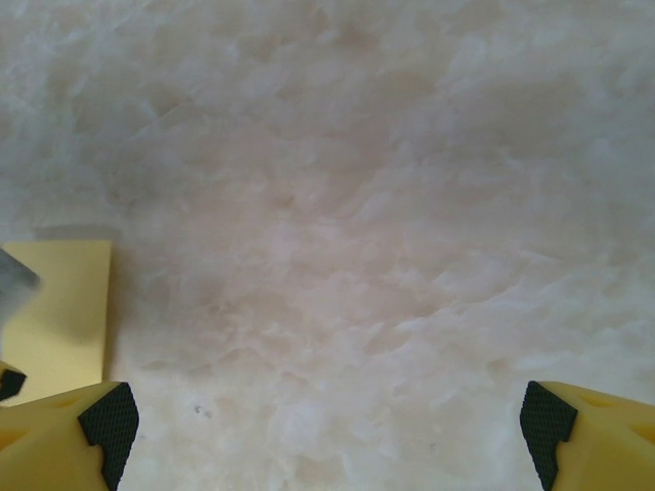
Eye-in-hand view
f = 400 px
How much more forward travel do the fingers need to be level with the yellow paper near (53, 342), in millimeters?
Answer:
Something like 185 mm.
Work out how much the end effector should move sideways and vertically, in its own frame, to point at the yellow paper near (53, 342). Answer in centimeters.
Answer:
In the gripper frame, pointing the fingers straight at the yellow paper near (53, 342) calls for a shift of 21.7 cm to the left and 13.1 cm down.
